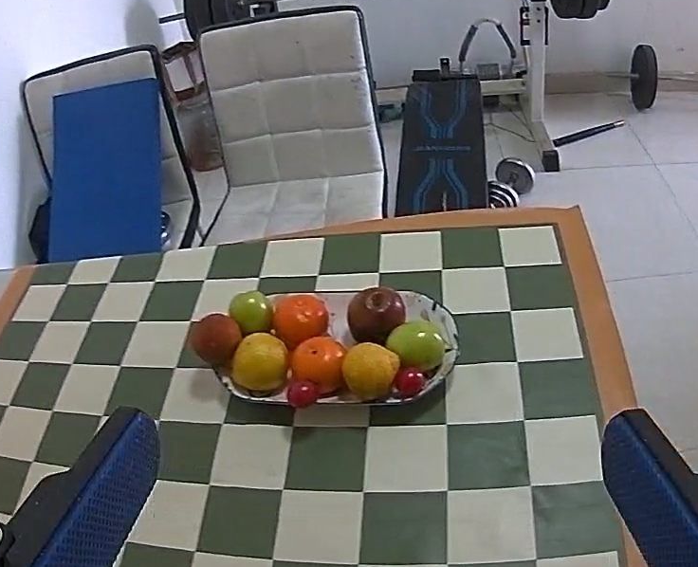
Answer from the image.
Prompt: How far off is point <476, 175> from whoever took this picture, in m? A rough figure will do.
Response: around 1.8 meters

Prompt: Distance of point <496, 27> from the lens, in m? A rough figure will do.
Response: around 2.1 meters

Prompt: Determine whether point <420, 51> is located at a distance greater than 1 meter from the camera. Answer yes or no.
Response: yes

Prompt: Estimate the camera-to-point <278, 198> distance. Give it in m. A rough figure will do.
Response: around 1.4 meters

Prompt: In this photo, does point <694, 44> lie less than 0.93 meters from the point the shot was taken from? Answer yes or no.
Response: no

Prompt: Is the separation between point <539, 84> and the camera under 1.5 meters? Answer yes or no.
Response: no

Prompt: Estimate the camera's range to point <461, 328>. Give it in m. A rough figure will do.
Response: around 0.7 meters

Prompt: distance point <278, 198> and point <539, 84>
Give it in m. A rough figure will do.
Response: around 1.3 meters

